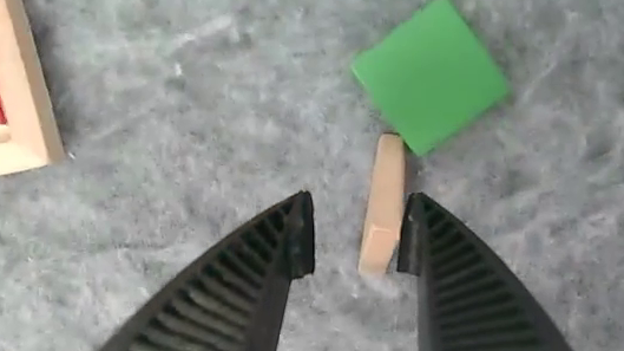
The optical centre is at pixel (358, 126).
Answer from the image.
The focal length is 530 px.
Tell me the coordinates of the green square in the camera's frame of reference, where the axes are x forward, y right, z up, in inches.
(6.4, 0.9, 0.6)
